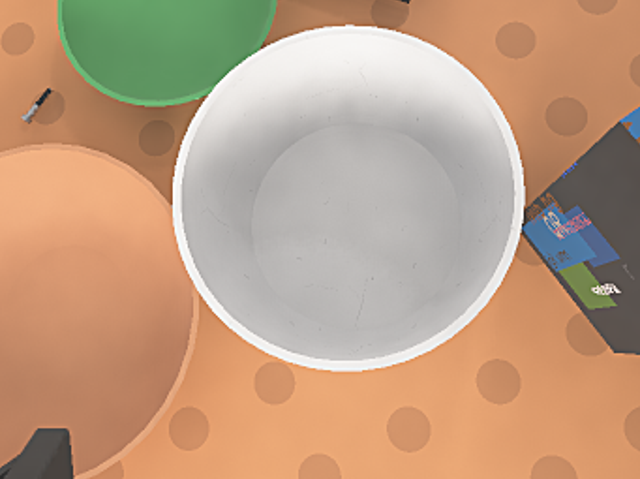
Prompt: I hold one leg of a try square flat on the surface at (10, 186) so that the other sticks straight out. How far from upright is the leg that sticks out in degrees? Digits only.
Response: 50

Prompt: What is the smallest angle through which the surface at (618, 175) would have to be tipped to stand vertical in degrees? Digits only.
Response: 0

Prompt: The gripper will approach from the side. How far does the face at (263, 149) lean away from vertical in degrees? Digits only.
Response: 16

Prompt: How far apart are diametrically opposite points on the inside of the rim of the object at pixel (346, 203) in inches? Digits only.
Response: 5.3

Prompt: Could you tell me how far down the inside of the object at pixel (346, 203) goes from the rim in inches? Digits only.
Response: 3.4

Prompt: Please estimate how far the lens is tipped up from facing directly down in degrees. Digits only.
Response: 10

